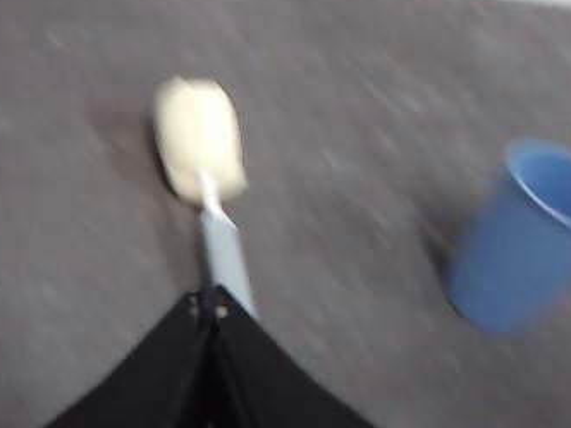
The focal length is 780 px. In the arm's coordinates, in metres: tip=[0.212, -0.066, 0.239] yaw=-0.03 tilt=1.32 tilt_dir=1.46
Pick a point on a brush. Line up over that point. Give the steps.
Brush: at (208, 169)
Spot straight below the gripper: below the image
Offset right in the image ≈ 0.059 m
Offset up in the image ≈ 0.307 m
Image right, in the arm's axes = (cos(yaw), sin(yaw)) = (cos(-0.03), sin(-0.03)) = (1.000, -0.030)
Image up, in the arm's axes = (-sin(yaw), cos(yaw)) = (0.030, 1.000)
Move = offset right × image right + offset up × image up = 0.059 × (1.000, -0.030) + 0.307 × (0.030, 1.000) = (0.068, 0.305) m
Target = tip + move = (0.212, -0.066) + (0.068, 0.305) = (0.280, 0.239) m
Length of the move = √(0.068² + 0.305²) = 0.312 m
Lined up already (within 0.02 m)? 0.312 ≥ 0.02, so no
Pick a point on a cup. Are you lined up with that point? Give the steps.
Cup: at (544, 236)
Spot straight below the gripper: below the image
Offset right in the image ≈ 0.246 m
Offset up in the image ≈ 0.247 m
Image right, in the arm's axes = (cos(yaw), sin(yaw)) = (cos(-0.03), sin(-0.03)) = (1.000, -0.030)
Image up, in the arm's axes = (-sin(yaw), cos(yaw)) = (0.030, 1.000)
Move = offset right × image right + offset up × image up = 0.246 × (1.000, -0.030) + 0.247 × (0.030, 1.000) = (0.253, 0.240) m
Target = tip + move = (0.212, -0.066) + (0.253, 0.240) = (0.465, 0.174) m
Length of the move = √(0.253² + 0.240²) = 0.349 m
Lined up (within 0.02 m)? 0.349 ≥ 0.02, so no
